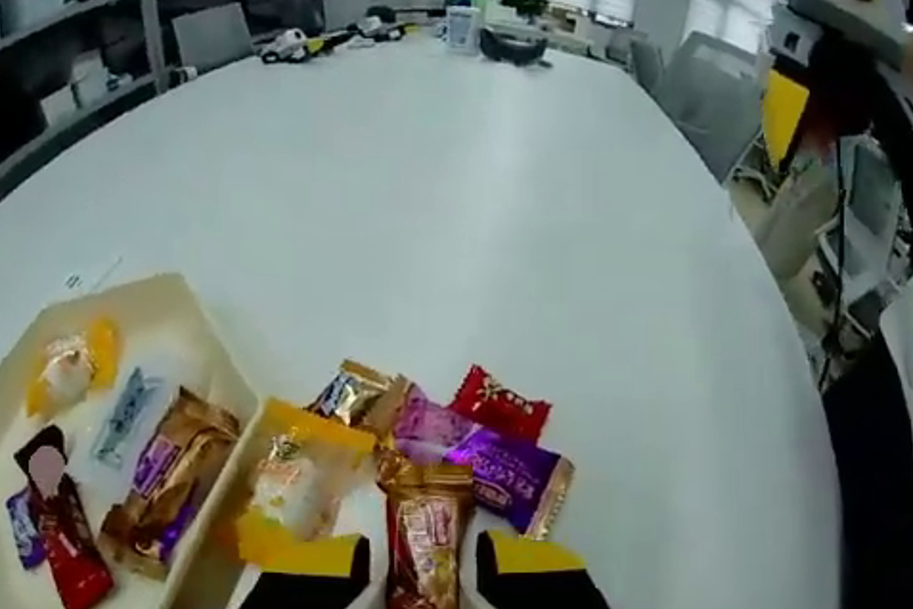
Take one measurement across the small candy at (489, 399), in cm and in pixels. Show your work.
Real size ≈ 4.2 cm
Edges: (461, 385), (542, 425)
Size in the image = √((542 − 461)² + (425 − 385)²) = 90 px
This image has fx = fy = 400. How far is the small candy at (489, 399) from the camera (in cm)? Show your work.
Depth = focal length × real size / size in the image = 400 × 4.2 / 90 = 18.7 cm
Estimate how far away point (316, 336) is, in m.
0.212
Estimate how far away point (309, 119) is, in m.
0.438
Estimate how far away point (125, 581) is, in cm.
11.7
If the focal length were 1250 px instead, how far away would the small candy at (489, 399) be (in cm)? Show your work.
Depth = focal length × real size / size in the image = 1250 × 4.2 / 90 = 58.3 cm
